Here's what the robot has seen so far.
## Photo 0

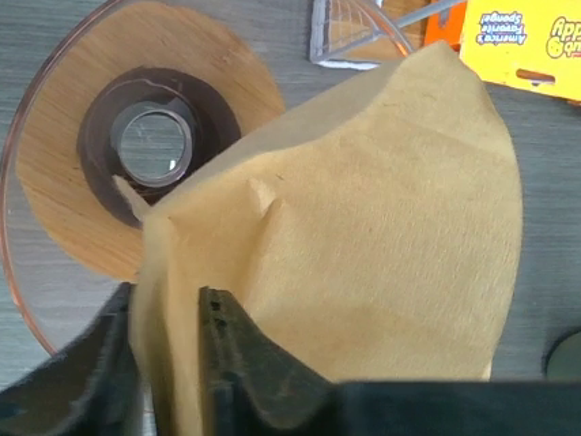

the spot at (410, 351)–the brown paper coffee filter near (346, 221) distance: 1.6 inches.
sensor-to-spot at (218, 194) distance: 5.3 inches.
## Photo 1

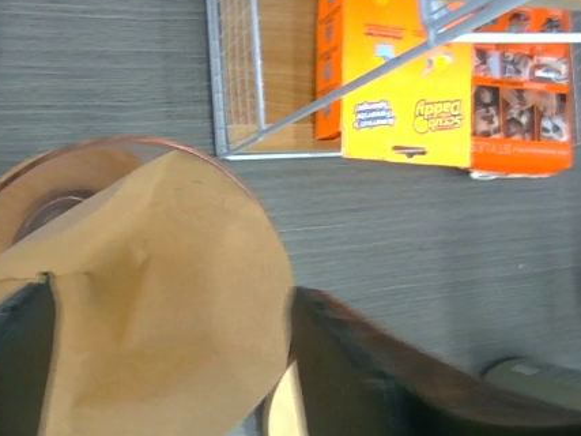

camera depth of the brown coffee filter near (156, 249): 7.1 inches.
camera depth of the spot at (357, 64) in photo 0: 15.3 inches.
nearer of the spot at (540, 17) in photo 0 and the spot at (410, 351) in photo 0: The spot at (410, 351) in photo 0.
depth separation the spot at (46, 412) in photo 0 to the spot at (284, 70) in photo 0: 12.1 inches.
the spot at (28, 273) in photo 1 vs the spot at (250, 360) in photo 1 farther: The spot at (250, 360) in photo 1.
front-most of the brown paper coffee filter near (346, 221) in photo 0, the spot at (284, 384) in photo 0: The spot at (284, 384) in photo 0.
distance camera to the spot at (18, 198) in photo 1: 9.3 inches.
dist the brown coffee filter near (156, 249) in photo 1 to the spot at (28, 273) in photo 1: 1.6 inches.
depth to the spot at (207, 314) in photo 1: 7.4 inches.
